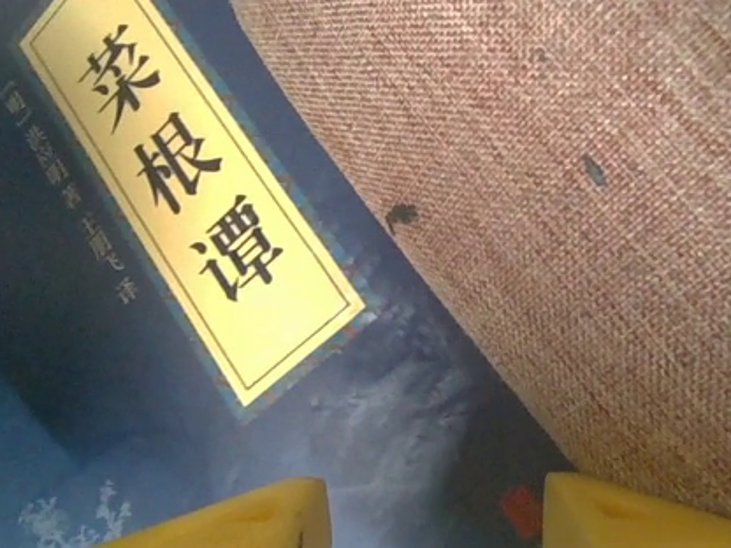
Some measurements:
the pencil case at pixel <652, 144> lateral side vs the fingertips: right
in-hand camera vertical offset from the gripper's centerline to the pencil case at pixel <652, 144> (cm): 4.9 up
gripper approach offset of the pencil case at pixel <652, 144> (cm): 0.7
